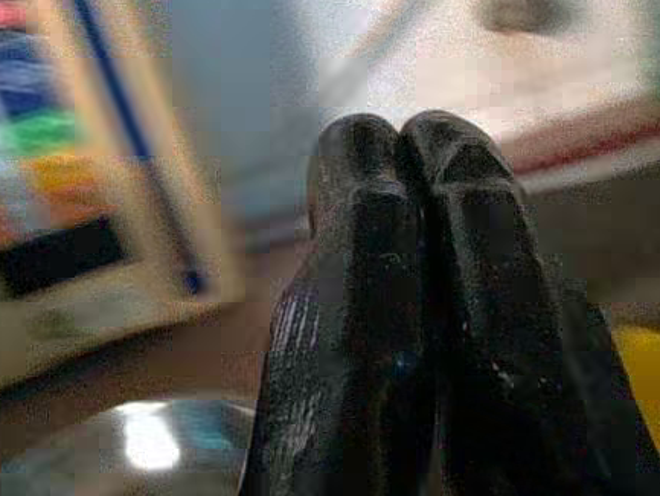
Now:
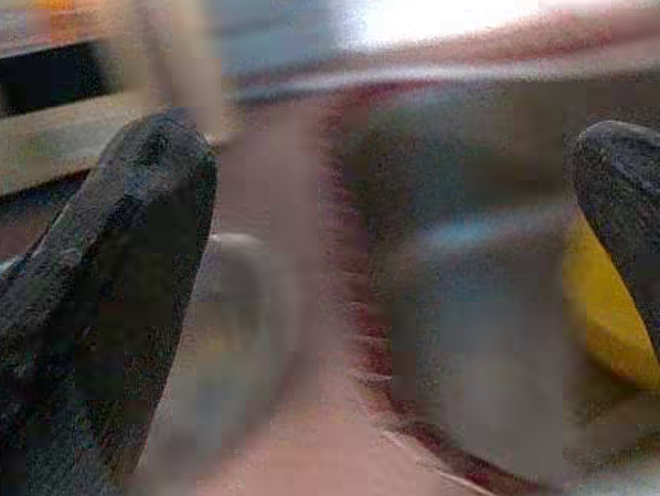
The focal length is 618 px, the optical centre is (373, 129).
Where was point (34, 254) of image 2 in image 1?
on the gripper
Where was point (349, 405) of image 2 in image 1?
out of view
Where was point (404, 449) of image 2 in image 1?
out of view
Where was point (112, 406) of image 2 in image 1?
on the gripper
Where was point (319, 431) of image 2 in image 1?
out of view
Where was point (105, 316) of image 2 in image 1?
on the gripper
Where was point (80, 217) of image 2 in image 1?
on the gripper
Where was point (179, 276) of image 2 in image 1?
on the gripper
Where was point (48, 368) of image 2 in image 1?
on the gripper
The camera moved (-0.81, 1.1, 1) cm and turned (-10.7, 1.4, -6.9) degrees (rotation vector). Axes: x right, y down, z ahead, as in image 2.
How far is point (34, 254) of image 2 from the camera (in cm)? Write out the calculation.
In image 1: it moves with the camera, so can't triangulate
Depth ≈ 6.6 cm
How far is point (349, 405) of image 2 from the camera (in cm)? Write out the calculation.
In image 1: out of view, so can't triangulate
Depth ≈ 21.6 cm
